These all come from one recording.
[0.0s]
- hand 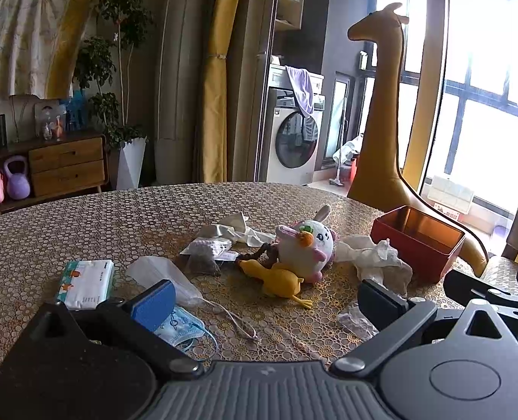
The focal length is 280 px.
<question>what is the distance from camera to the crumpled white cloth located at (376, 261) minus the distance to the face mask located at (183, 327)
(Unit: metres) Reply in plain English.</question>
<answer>About 0.125 meters further away.</answer>
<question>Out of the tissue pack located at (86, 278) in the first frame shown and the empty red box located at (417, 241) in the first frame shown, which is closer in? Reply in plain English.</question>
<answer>The tissue pack sits closer.</answer>
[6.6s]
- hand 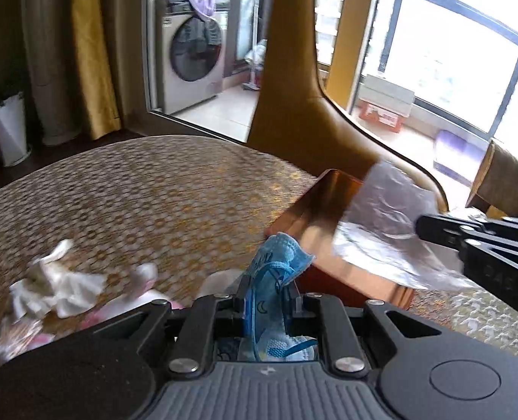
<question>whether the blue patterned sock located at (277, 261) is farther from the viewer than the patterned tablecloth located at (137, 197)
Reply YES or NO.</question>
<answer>NO</answer>
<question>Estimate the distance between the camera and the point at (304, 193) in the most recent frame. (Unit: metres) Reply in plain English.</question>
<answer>Somewhere near 0.356 meters.</answer>
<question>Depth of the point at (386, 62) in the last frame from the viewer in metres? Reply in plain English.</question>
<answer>1.874 meters, roughly.</answer>
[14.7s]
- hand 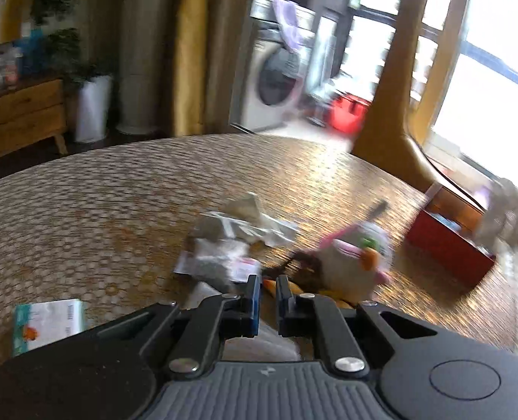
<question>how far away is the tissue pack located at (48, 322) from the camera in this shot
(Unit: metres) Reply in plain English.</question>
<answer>It's about 0.204 meters away.</answer>
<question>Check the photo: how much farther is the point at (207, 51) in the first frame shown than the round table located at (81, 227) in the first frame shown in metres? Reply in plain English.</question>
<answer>The gap is 1.009 meters.</answer>
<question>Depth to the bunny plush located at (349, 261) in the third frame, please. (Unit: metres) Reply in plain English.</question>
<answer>Somewhere near 0.267 meters.</answer>
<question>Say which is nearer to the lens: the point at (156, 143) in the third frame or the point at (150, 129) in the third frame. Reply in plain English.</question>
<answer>The point at (156, 143) in the third frame, it seems.</answer>
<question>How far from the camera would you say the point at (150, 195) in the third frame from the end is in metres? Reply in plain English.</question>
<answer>Looks like 0.702 meters.</answer>
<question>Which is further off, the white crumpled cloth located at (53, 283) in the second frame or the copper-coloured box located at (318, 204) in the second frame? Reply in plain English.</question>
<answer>Farther: the copper-coloured box</answer>
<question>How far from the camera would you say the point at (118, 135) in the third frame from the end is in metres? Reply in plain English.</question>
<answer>Looks like 1.561 meters.</answer>
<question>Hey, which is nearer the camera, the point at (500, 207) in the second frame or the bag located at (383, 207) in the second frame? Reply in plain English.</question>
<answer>The bag located at (383, 207) in the second frame is closer.</answer>
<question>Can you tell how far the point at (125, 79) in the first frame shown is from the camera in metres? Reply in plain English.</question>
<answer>1.565 meters from the camera.</answer>
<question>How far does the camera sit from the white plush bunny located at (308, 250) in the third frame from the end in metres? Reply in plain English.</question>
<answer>It's roughly 0.410 meters from the lens.</answer>
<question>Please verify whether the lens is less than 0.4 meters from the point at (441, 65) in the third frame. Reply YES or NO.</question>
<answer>NO</answer>
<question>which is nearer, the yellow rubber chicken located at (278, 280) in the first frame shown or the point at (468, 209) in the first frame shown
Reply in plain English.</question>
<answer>The yellow rubber chicken located at (278, 280) in the first frame shown, it seems.</answer>
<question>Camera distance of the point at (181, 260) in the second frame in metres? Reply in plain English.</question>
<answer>0.337 meters.</answer>
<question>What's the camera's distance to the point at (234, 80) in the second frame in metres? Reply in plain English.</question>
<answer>Approximately 2.135 meters.</answer>
